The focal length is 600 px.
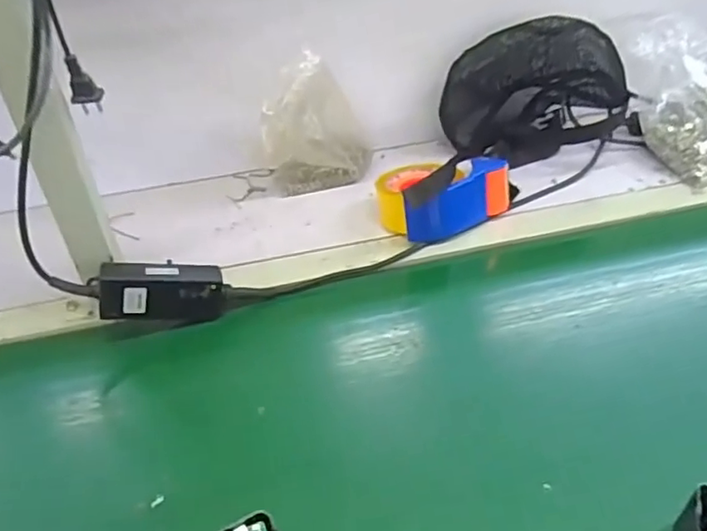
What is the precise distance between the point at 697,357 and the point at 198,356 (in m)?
0.540

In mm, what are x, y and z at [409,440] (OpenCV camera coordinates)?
(68, 212, 720)

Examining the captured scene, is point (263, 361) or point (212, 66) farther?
point (212, 66)

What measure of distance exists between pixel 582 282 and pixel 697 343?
13.4 cm

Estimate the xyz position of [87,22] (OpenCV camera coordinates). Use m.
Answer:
(-0.329, -0.300, 0.737)

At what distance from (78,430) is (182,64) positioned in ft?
1.656

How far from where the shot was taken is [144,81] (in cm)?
80.6

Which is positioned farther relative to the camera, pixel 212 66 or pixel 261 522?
pixel 212 66

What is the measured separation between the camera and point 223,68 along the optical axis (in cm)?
86.6

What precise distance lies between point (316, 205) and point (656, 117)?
19.16 inches

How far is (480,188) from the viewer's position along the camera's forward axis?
697 mm

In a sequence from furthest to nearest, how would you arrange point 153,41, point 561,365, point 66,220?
point 153,41 → point 561,365 → point 66,220

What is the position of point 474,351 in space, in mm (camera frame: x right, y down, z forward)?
(145, 102, 710)

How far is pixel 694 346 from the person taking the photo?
2.073 feet

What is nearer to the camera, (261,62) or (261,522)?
(261,522)

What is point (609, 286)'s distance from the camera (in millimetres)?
617

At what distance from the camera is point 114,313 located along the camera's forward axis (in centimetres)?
57.6

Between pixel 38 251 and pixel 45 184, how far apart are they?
0.061 meters

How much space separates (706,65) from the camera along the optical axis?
815mm

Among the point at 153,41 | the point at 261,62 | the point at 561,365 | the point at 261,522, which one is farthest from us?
the point at 261,62

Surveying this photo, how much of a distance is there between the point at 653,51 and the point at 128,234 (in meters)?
0.712

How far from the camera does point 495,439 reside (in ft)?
2.334

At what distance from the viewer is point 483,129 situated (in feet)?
2.845
